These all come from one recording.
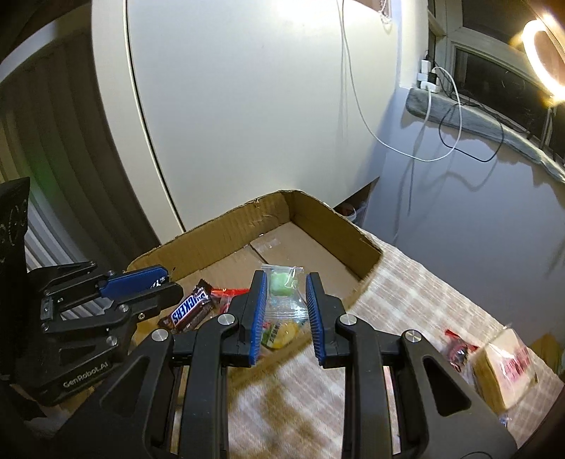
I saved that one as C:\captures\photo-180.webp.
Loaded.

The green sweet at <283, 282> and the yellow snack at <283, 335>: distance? ~8.3 centimetres
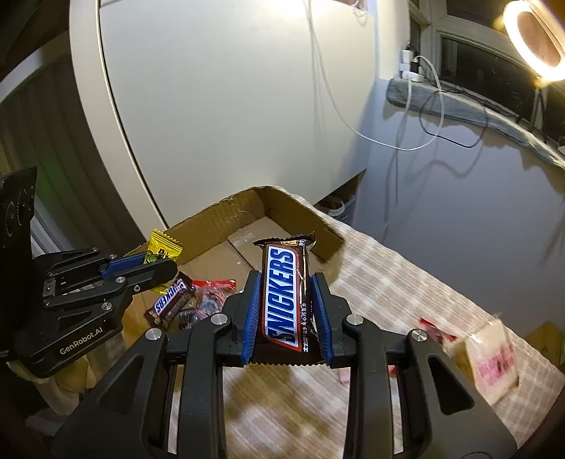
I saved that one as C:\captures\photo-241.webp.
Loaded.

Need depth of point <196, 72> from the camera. ~22.4 centimetres
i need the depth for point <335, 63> ~36.8 centimetres
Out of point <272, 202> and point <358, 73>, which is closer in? point <272, 202>
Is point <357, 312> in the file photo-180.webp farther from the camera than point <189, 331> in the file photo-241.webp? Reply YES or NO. YES
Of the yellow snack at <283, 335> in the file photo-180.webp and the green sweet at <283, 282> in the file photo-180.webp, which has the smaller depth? the green sweet
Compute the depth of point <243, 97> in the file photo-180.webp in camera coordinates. ~25.2 centimetres
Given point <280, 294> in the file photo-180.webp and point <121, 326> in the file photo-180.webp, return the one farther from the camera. point <280, 294> in the file photo-180.webp
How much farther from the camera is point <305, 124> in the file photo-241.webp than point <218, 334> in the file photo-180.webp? 34.1 centimetres
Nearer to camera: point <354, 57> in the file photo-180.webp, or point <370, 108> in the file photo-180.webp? point <354, 57> in the file photo-180.webp
